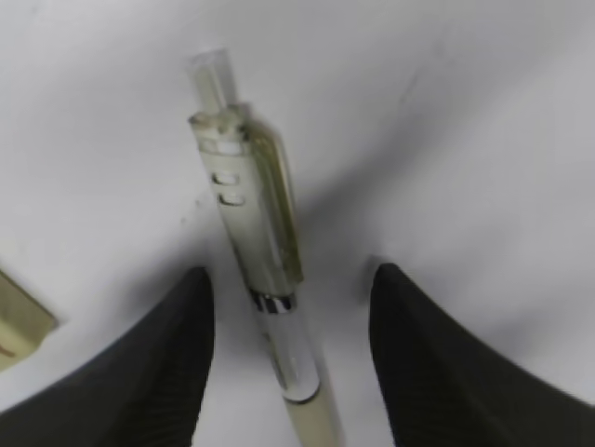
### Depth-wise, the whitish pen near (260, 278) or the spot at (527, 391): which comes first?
spot at (527, 391)

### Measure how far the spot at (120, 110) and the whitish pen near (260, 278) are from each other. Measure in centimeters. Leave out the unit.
5

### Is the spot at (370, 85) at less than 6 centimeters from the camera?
No

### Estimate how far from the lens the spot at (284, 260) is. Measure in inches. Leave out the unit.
4

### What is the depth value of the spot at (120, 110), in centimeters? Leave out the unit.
9

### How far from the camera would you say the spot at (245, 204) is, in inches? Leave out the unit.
4

